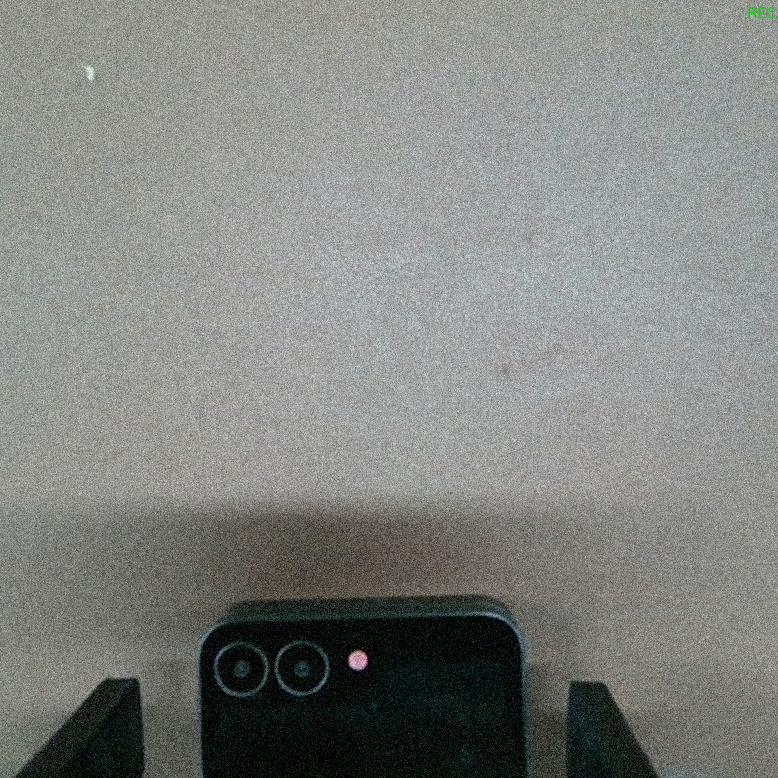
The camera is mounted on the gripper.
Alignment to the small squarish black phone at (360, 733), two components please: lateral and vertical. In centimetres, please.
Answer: Right: 0.2cm and down: 0.4cm
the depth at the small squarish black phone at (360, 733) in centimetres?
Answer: 15.6cm
